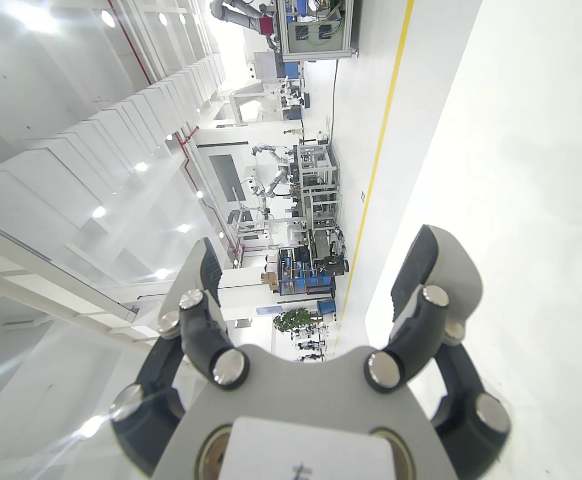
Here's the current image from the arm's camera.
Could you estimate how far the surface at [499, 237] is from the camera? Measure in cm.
23.2 centimetres
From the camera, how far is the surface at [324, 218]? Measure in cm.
472.8 centimetres
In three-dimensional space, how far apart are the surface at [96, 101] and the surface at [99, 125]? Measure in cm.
117.8 centimetres
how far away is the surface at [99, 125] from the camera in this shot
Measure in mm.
3496 millimetres
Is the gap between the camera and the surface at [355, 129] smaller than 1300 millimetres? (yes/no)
No
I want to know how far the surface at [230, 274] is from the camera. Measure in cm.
642.4 centimetres
